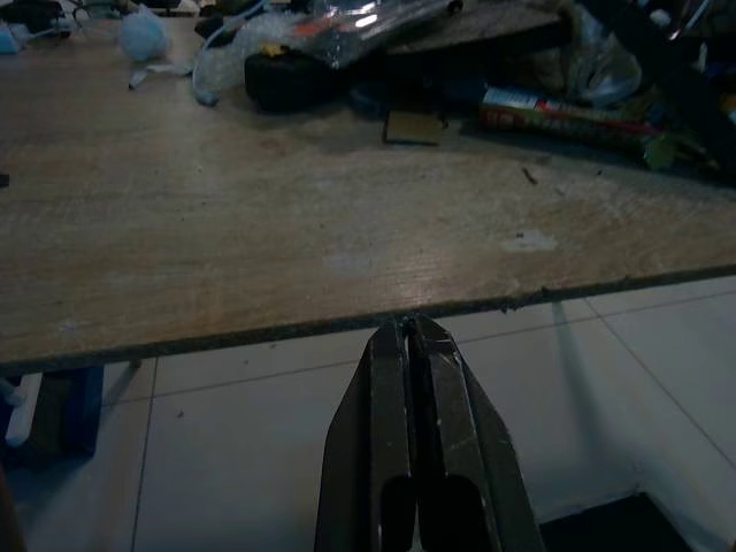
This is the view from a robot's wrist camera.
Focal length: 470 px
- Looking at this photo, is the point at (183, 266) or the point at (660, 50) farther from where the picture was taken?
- the point at (660, 50)
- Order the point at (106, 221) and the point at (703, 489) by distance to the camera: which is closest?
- the point at (106, 221)
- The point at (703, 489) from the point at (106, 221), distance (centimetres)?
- 111.9 centimeters
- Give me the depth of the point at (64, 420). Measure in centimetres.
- 96.4 centimeters
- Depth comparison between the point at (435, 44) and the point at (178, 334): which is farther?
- the point at (435, 44)
